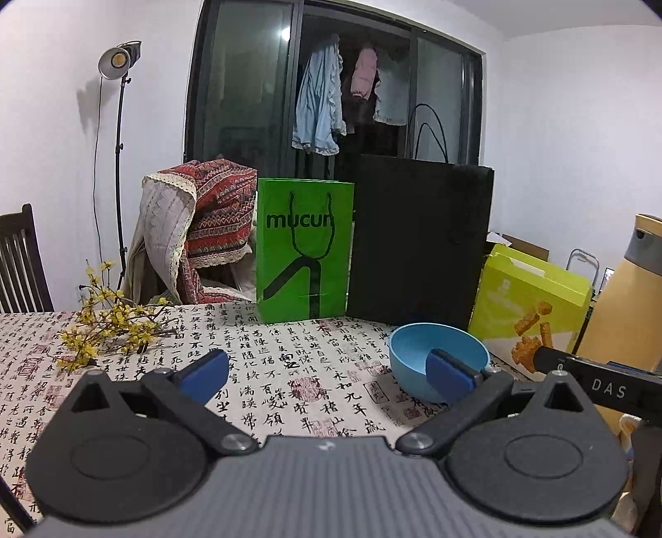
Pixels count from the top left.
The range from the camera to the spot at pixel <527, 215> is 2385 millimeters.
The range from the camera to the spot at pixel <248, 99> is 1783 millimeters.
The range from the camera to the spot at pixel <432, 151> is 2380 millimeters.
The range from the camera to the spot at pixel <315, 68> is 2325 millimeters.
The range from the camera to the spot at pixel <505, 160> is 2507 millimeters.
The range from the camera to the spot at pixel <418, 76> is 2094 millimeters.
